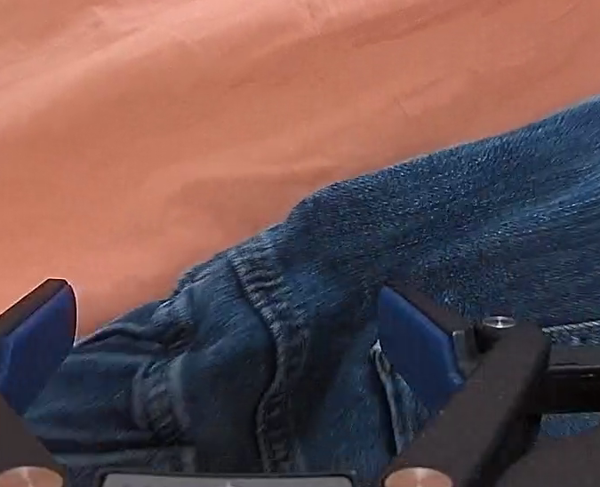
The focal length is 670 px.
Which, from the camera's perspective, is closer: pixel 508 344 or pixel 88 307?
pixel 508 344

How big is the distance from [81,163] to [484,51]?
0.16 m

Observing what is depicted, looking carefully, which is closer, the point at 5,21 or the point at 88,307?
the point at 88,307

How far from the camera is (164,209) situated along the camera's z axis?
0.24m

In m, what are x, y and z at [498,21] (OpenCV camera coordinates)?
(0.077, -0.082, 0.231)

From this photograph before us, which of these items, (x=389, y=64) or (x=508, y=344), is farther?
(x=389, y=64)

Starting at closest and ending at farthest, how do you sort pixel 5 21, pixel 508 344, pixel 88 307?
1. pixel 508 344
2. pixel 88 307
3. pixel 5 21

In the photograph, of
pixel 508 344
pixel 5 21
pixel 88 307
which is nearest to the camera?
pixel 508 344

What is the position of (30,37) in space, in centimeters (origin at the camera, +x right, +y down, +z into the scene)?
(-13.0, -9.7, 28.4)

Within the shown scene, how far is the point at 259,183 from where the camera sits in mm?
234

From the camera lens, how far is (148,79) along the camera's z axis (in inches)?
10.15

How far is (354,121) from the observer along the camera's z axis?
234mm

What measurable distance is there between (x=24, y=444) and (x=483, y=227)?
13.7 cm

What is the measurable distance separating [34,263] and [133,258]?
4.4 centimetres

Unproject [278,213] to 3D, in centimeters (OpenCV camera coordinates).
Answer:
(-0.7, -1.0, 22.9)

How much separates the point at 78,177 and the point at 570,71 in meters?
0.20

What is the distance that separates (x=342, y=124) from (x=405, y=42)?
42mm

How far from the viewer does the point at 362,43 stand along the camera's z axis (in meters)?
0.24

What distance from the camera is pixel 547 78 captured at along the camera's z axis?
22.1cm

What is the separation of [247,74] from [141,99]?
4.5cm

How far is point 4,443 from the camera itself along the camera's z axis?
0.07 metres

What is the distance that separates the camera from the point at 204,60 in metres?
0.25

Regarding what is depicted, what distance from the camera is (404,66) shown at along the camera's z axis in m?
0.24
